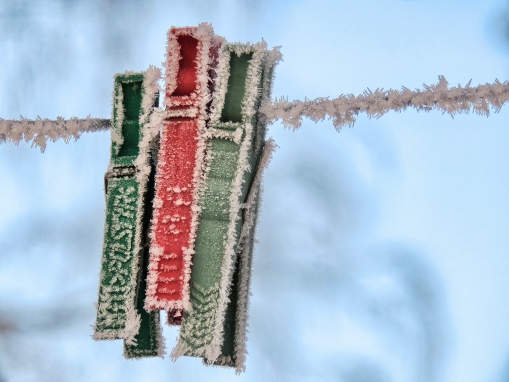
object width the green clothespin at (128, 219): 1.1cm.
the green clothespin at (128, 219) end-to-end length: 7.2cm.
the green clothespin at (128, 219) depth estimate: 19.8cm.
